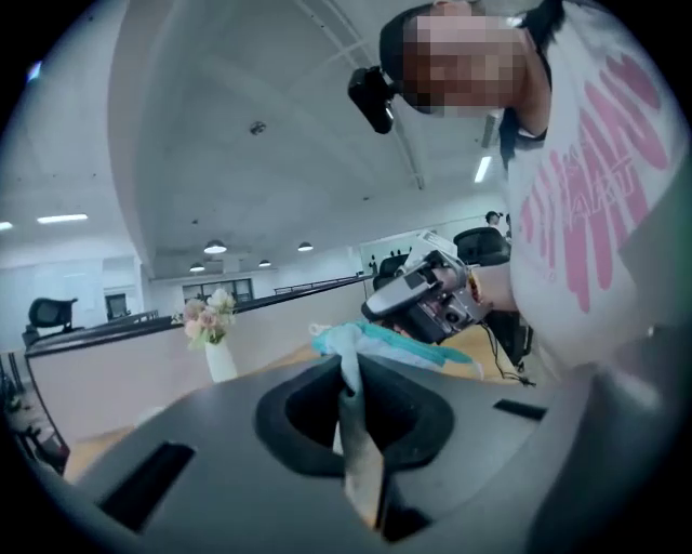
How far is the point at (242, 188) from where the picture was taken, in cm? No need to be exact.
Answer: Approximately 307 centimetres
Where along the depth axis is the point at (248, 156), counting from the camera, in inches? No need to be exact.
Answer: Approximately 91 inches
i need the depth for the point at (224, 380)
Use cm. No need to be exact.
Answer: Approximately 36 centimetres
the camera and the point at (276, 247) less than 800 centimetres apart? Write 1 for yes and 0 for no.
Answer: 1
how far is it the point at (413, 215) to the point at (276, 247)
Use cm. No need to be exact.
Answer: Approximately 485 centimetres
